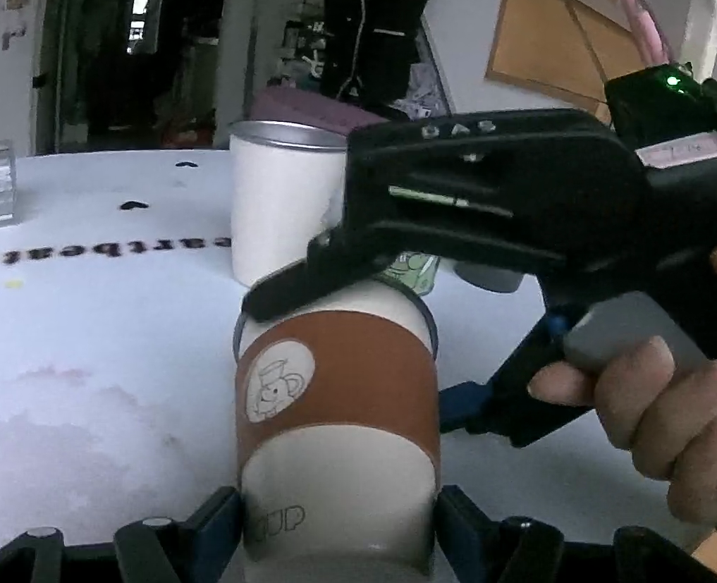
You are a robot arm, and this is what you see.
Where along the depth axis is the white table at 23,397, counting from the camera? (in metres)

0.207 m

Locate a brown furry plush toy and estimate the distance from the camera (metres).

No brown furry plush toy in view, so I can't say.

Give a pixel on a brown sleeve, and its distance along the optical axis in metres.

364,373, 0.138 m

